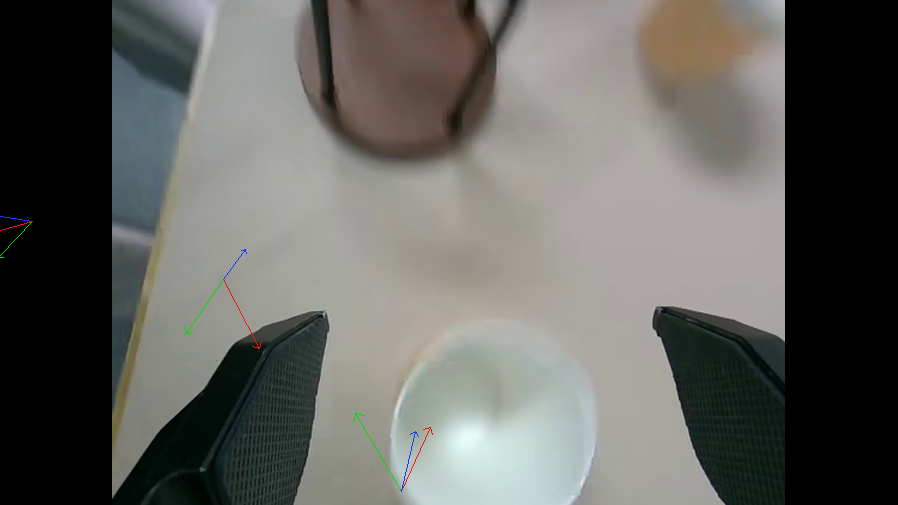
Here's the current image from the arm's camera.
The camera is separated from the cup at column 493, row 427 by 9.4 inches.
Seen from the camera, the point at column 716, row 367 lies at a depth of 3.2 inches.
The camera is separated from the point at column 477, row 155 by 10.1 inches.
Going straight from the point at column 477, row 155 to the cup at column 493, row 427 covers 5.7 inches.
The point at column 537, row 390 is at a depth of 9.6 inches.
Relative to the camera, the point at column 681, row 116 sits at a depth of 11.4 inches.
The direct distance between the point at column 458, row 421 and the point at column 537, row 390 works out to 1.7 inches.
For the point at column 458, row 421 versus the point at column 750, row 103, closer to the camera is the point at column 458, row 421.
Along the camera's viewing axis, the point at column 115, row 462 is 8.0 inches out.
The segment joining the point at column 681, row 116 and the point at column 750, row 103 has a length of 2.0 inches.
